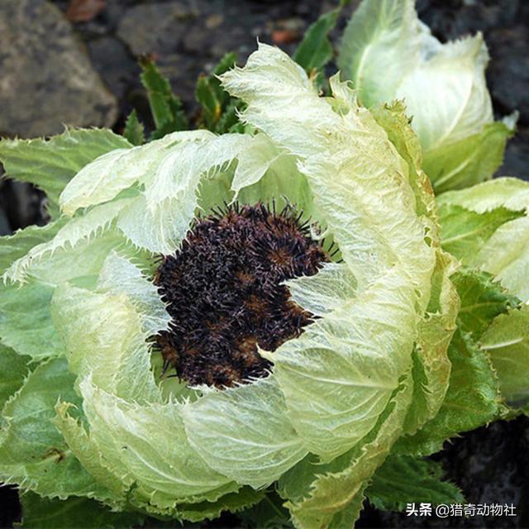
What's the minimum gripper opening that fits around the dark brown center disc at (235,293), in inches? approx. 2.3 in
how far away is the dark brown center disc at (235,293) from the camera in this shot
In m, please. approx. 0.396 m
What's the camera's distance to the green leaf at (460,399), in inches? approx. 15.1 in
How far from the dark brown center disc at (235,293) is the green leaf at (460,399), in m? approx. 0.072 m
